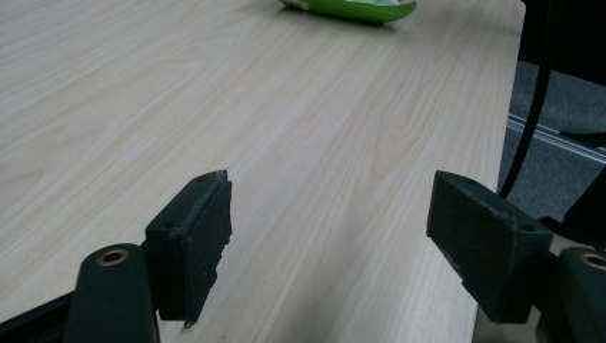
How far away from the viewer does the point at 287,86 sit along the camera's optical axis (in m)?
0.24

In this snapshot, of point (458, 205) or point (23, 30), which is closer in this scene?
point (458, 205)

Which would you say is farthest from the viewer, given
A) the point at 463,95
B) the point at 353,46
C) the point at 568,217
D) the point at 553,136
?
the point at 553,136

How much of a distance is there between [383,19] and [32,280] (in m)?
0.31

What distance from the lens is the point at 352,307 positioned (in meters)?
0.14

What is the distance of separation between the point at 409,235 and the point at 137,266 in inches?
5.57

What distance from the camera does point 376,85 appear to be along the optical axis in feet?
0.82

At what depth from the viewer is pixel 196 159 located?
0.19 m

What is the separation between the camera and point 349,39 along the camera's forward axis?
0.29 meters

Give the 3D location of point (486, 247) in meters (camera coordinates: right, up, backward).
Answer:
(0.045, -0.019, -0.076)

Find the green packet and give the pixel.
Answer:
(350, 7)

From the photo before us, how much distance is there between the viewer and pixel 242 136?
0.669ft

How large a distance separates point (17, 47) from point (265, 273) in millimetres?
267

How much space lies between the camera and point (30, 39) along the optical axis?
9.81 inches

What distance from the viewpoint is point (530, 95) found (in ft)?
4.46

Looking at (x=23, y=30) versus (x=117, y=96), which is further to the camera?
(x=23, y=30)

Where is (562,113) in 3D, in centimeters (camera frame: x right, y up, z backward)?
(110.1, 24.8, -130.7)

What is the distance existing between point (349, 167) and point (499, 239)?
0.12 meters
